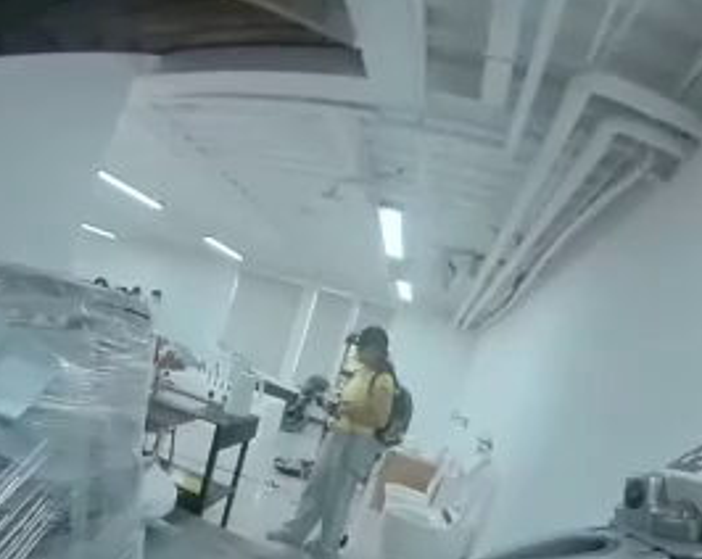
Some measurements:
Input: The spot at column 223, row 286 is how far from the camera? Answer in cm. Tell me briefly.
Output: Somewhere near 470 cm.
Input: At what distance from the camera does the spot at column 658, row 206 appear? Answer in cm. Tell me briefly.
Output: Estimated at 174 cm.
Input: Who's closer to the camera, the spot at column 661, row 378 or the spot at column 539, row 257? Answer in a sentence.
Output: Pretty sure it's the spot at column 661, row 378.
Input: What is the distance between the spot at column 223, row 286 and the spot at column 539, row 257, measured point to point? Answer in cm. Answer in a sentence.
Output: It comes to 336 cm.
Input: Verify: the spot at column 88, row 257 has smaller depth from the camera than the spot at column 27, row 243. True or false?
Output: False
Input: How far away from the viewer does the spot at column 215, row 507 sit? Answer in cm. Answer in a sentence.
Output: Its depth is about 225 cm.
